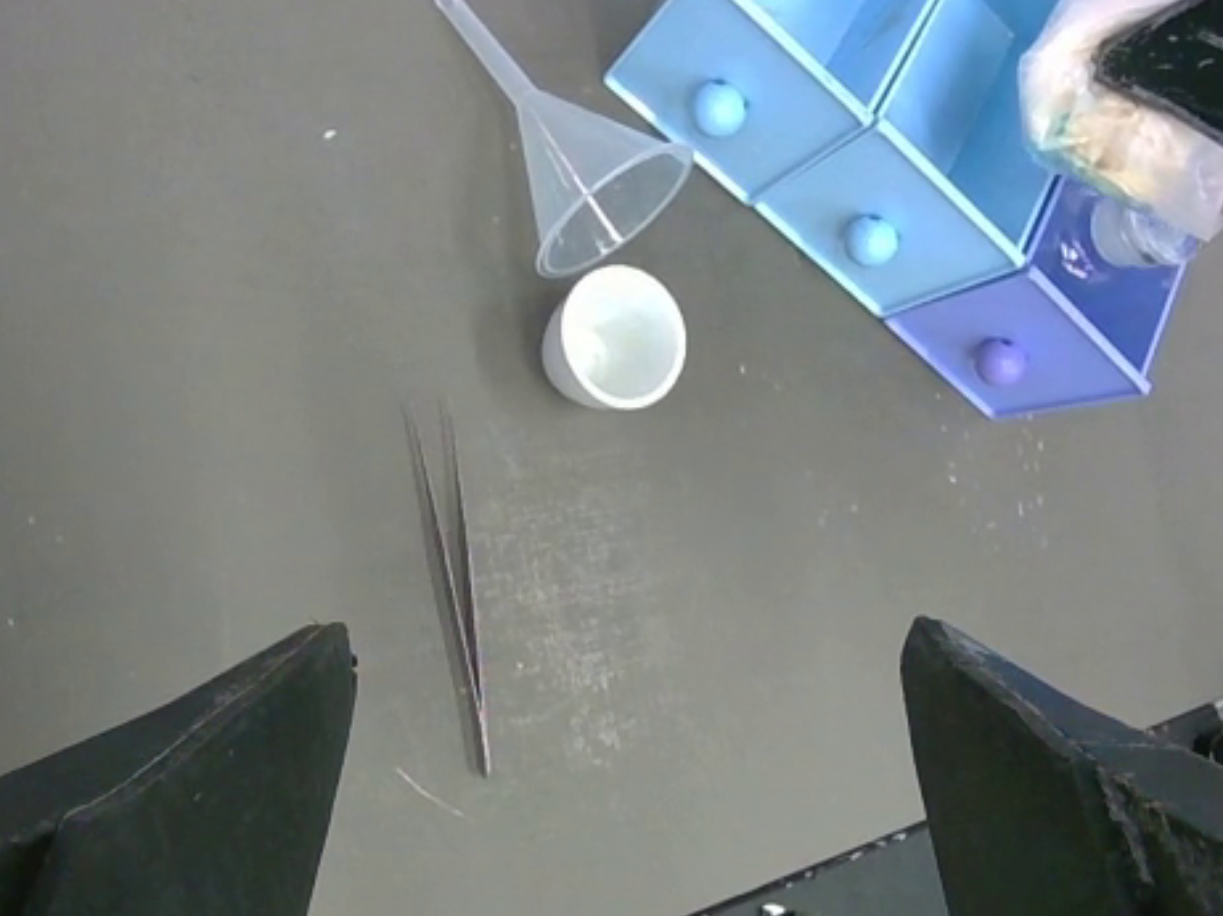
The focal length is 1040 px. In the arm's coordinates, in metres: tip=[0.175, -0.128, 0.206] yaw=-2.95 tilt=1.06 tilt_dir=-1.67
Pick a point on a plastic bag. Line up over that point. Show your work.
Plastic bag: pixel (1099, 136)
Where the gripper would land: (348, 645)
Error right in the image ≈ 0.207 m
Error up in the image ≈ 0.159 m
Image right, in the arm's axes = (cos(yaw), sin(yaw)) = (cos(-2.95), sin(-2.95)) = (-0.982, -0.190)
Image up, in the arm's axes = (-sin(yaw), cos(yaw)) = (0.190, -0.982)
Move = error right × image right + error up × image up = 0.207 × (-0.982, -0.190) + 0.159 × (0.190, -0.982) = (-0.173, -0.195) m
Target = tip + move = (0.175, -0.128) + (-0.173, -0.195) = (0.002, -0.323) m
Distance to move = √((-0.173)² + (-0.195)²) = 0.261 m
Lined up before moving (within 0.02 m)? 0.261 ≥ 0.02, so no
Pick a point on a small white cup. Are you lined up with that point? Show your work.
Small white cup: pixel (618, 326)
Where the gripper would land: (348, 645)
Error right in the image ≈ 0.083 m
Error up in the image ≈ 0.107 m
Image right, in the arm's axes = (cos(yaw), sin(yaw)) = (cos(-2.95), sin(-2.95)) = (-0.982, -0.190)
Image up, in the arm's axes = (-sin(yaw), cos(yaw)) = (0.190, -0.982)
Move = error right × image right + error up × image up = 0.083 × (-0.982, -0.190) + 0.107 × (0.190, -0.982) = (-0.061, -0.121) m
Target = tip + move = (0.175, -0.128) + (-0.061, -0.121) = (0.114, -0.249) m
Distance to move = √((-0.061)² + (-0.121)²) = 0.136 m
Lined up (within 0.02 m)? 0.136 ≥ 0.02, so no
